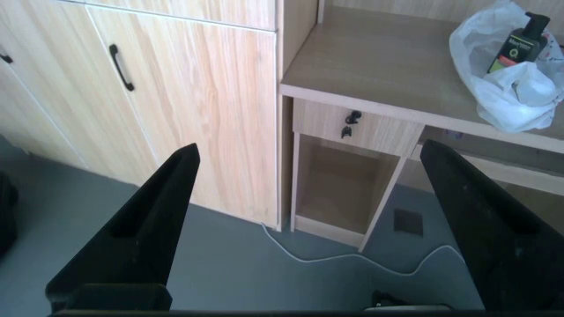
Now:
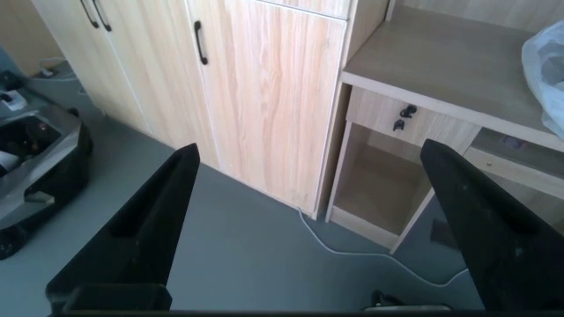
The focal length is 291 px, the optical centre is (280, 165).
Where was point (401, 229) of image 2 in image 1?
[366, 227]
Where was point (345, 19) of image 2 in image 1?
[273, 31]
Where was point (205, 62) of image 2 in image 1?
[131, 88]
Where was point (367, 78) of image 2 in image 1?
[307, 89]
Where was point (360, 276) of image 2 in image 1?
[333, 282]
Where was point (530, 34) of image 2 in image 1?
[453, 25]
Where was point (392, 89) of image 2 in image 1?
[333, 97]
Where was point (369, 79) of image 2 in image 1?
[309, 89]
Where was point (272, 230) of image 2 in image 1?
[238, 250]
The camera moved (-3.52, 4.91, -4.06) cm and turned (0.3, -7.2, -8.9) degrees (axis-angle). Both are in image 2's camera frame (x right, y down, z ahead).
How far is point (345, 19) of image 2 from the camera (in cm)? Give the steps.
Match in image 1: (273, 31)
Lens distortion: small
Without the rotation = (273, 31) rotated by (-0.3, 7.2, 8.9) degrees = (330, 35)
Disparity in y = 35 - 19 = 16 px
Pixels from centre = 35 - 165 = -130 px
Depth = (focal length * move down - pixels from centre * move ahead) / disparity = (291 * 4.91 - (-130) * (-4.06)) / 16 = (1428.81 - 527.8) / 16 = 901.01 / 16 = 56.3 cm
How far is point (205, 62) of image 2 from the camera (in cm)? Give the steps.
Match in image 1: (131, 88)
Lens distortion: small
Without the rotation = (131, 88) rotated by (-0.3, 7.2, 8.9) degrees = (187, 75)
Disparity in x = 187 - 205 = -18 px
Pixels from centre = 187 - 280 = -93 px
Depth = (focal length * move right - pixels from centre * move ahead) / disparity = (291 * (-3.52) - (-93) * (-4.06)) / (-18) = (-1024.32 - 377.58) / (-18) = -1401.9 / (-18) = 77.9 cm
